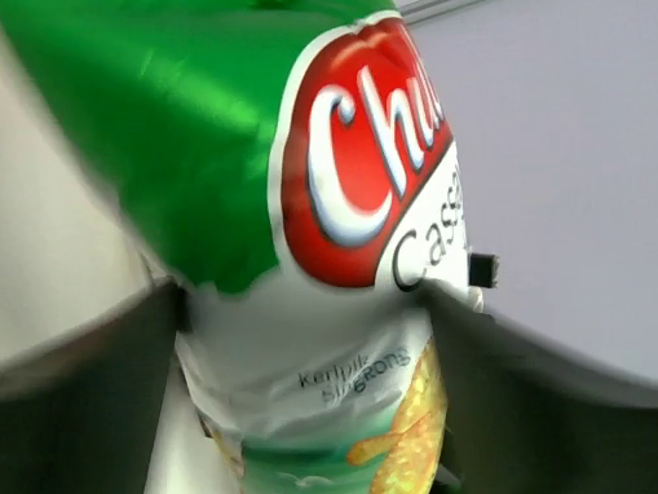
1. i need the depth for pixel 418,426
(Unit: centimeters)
16.5 centimetres
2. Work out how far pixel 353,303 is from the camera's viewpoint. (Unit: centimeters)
13.3 centimetres
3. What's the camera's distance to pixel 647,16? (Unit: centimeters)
77.5 centimetres
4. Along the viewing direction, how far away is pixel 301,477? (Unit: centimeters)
16.6 centimetres
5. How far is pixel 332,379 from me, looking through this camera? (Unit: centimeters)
14.6 centimetres
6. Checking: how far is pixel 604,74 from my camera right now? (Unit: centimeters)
78.6 centimetres
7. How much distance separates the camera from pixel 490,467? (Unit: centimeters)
10.0 centimetres
